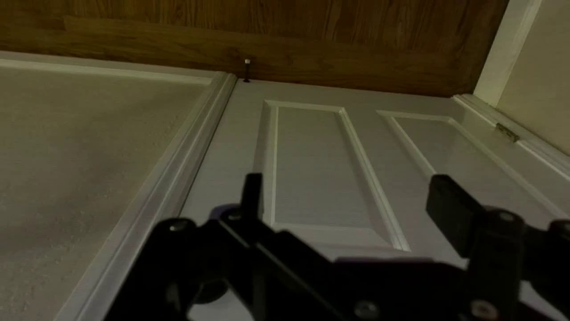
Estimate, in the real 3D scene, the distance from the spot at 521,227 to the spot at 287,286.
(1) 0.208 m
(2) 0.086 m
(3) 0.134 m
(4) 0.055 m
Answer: (2)
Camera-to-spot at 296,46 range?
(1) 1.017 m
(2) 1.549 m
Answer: (1)
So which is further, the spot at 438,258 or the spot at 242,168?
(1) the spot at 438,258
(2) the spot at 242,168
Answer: (2)
